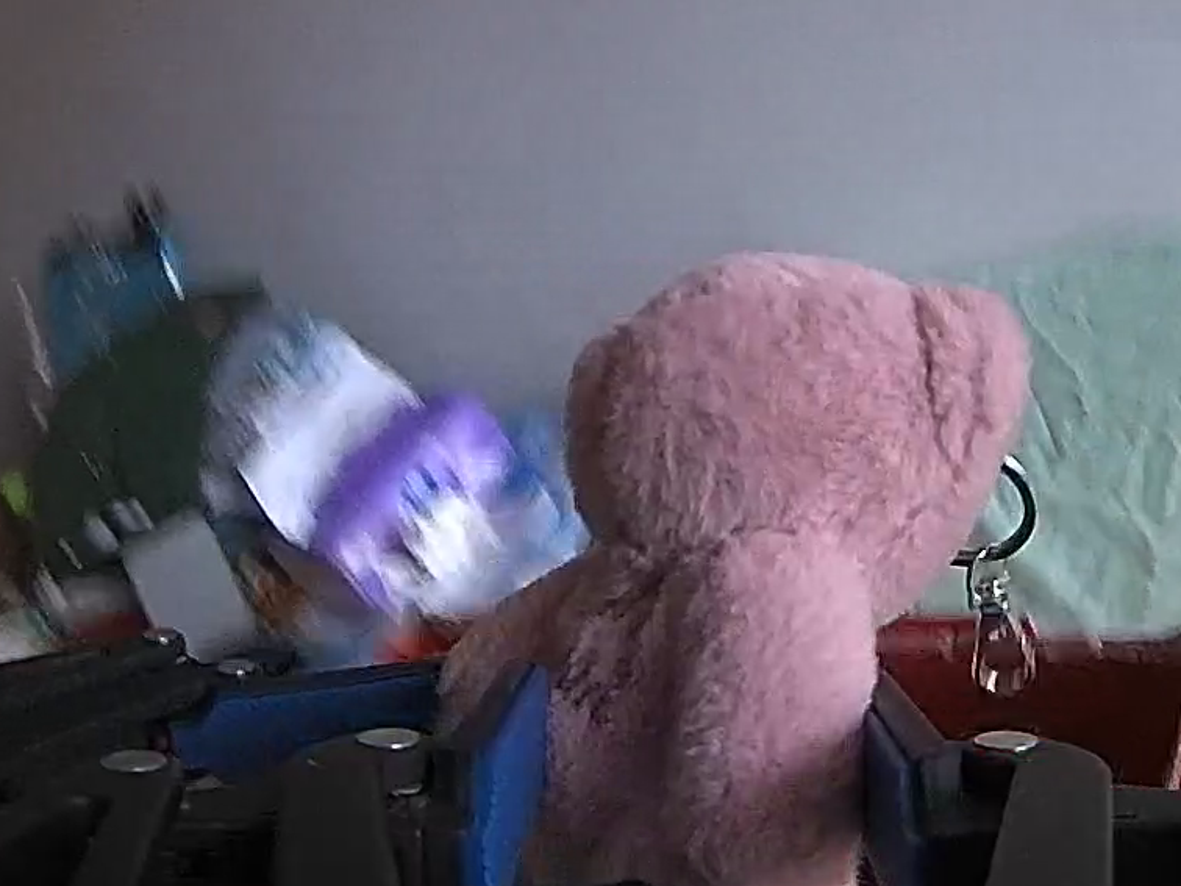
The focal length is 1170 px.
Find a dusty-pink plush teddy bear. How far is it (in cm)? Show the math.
Pixel: (789, 441)
Endpoints: (630, 876), (821, 260)
Apparent size = √((821 - 630)² + (876 - 260)²) = 645 px
True size ≈ 7.6 cm
Distance = focal length × true size / apparent size = 1170 × 7.6 / 645 = 13.8 cm
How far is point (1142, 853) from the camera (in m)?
0.09
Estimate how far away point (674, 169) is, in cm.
71.8
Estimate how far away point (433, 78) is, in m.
0.74
